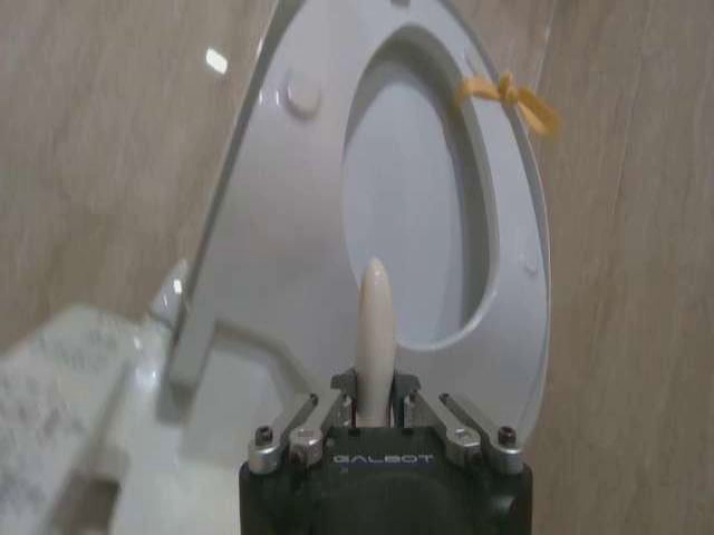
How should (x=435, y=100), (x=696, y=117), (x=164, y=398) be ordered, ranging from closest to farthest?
(x=164, y=398) < (x=435, y=100) < (x=696, y=117)

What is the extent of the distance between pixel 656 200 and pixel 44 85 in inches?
37.84

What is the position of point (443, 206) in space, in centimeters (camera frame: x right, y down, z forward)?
(11.3, -6.3, 47.2)

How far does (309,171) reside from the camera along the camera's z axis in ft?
1.005

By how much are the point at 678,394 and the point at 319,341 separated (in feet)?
1.859

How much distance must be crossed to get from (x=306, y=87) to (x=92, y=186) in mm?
361

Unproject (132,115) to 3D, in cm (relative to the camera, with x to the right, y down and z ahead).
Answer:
(-32.5, -16.9, 52.2)

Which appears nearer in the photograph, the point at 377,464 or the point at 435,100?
the point at 377,464

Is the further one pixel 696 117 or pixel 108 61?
pixel 696 117

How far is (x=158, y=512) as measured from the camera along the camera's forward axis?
10.11 inches

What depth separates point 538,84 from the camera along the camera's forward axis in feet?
3.193

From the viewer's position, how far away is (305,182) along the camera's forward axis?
303 millimetres

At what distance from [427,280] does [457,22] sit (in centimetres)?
30.3

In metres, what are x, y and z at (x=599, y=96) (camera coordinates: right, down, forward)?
(0.545, -0.293, 0.799)

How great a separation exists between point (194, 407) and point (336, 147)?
0.669 ft

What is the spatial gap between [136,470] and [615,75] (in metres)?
0.990

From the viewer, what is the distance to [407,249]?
0.435m

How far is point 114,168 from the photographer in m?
0.506

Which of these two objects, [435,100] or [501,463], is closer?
[501,463]

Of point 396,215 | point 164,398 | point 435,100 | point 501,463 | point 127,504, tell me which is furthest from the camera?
point 435,100

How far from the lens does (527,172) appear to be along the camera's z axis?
1.617 ft

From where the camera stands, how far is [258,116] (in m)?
0.293

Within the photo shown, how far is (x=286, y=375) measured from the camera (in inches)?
12.74
